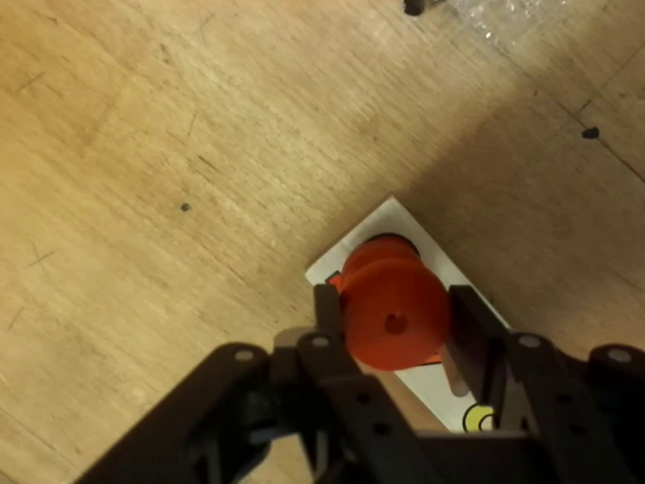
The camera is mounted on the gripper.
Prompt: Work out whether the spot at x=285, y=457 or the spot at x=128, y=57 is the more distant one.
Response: the spot at x=285, y=457

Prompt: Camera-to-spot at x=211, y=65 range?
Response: roughly 0.225 m

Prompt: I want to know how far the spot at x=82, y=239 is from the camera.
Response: roughly 0.251 m

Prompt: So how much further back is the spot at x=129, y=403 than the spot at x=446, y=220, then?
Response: roughly 0.040 m

